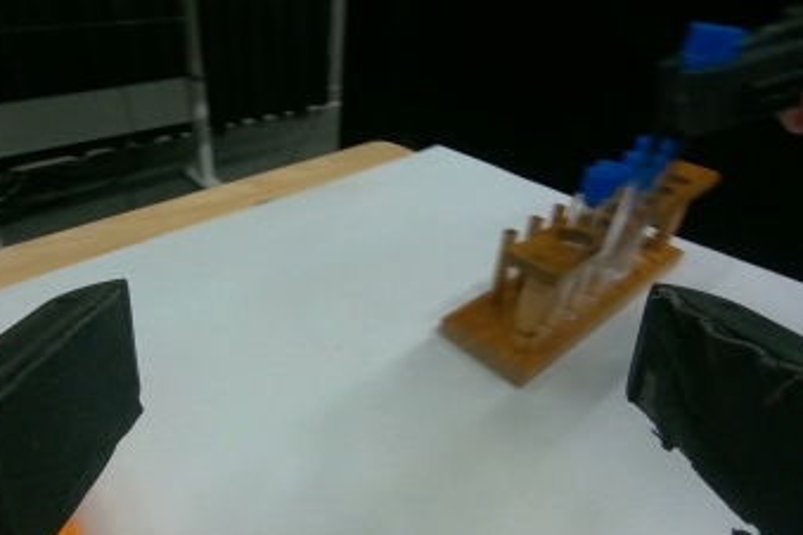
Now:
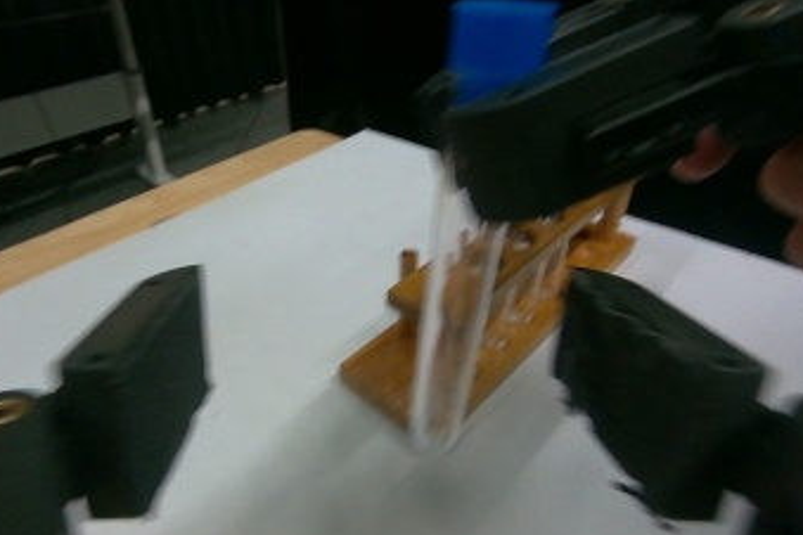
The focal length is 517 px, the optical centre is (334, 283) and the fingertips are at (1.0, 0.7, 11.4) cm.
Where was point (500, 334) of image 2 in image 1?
[572, 310]
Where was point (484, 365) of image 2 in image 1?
[560, 329]
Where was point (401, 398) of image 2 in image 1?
[492, 348]
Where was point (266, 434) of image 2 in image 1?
[381, 364]
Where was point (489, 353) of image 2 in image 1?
[564, 322]
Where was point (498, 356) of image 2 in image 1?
[570, 325]
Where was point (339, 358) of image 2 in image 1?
[438, 315]
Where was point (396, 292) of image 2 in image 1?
[512, 252]
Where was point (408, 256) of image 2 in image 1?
[510, 233]
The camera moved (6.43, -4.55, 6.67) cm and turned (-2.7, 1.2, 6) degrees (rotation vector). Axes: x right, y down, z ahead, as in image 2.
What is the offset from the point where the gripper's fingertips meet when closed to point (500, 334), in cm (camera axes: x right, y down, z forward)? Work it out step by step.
Same point in image 1: (572, 310)
Lens distortion: small
Without the rotation = (572, 310) rotated by (2.7, -1.2, -6) degrees = (559, 261)
Shift in y = 261 - 334 = -73 px
Pixels from centre = 261 - 283 = -22 px
Depth = (focal length · move down - pixels from centre · move ahead) / shift = (517 · (-4.55) - (-22) · 6.67) / (-73) = (-2352.35 - (-146.74)) / (-73) = -2205.61 / (-73) = 30.2 cm
Right of the camera = (x - centre x) · depth / focal length = (500 - 334) · 30.2 / 517 = 9.7 cm
Down from the camera = (y - centre y) · depth / focal length = (334 - 283) · 30.2 / 517 = 3.0 cm
From the fingertips = (right, down, depth) - fingertips = (9.7, 3.0, 30.2) - (1.0, 0.7, 11.4) = (8.7, 2.3, 18.8) cm
Between the fingers? no
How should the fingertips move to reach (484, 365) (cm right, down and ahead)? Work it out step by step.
Same point in image 1: (560, 329)
Lens distortion: small
Without the rotation = (560, 329) rotated by (2.7, -1.2, -6) degrees = (549, 281)
Shift in y = 281 - 365 = -84 px
Pixels from centre = 281 - 283 = -2 px
Depth = (focal length · move down - pixels from centre · move ahead) / shift = (517 · (-4.55) - (-2) · 6.67) / (-84) = (-2352.35 - (-13.34)) / (-84) = -2339.01 / (-84) = 27.8 cm
Right of the camera = (x - centre x) · depth / focal length = (484 - 334) · 27.8 / 517 = 8.1 cm
Down from the camera = (y - centre y) · depth / focal length = (365 - 283) · 27.8 / 517 = 4.4 cm
From the fingertips = (right, down, depth) - fingertips = (8.1, 4.4, 27.8) - (1.0, 0.7, 11.4) = (7.1, 3.7, 16.4) cm
Between the fingers? no
